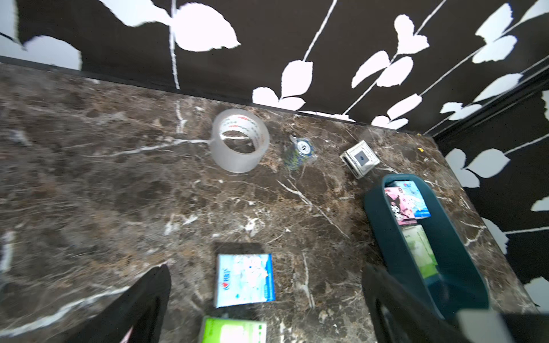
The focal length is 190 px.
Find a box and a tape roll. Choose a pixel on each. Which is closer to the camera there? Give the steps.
Box: pixel (244, 272), depth ≈ 24.5 cm
Tape roll: pixel (235, 119), depth ≈ 35.0 cm
Compare the depths: 24.5 < 35.0
Answer: box
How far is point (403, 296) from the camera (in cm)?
7.3
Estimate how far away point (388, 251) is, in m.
0.345
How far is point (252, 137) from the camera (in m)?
0.377
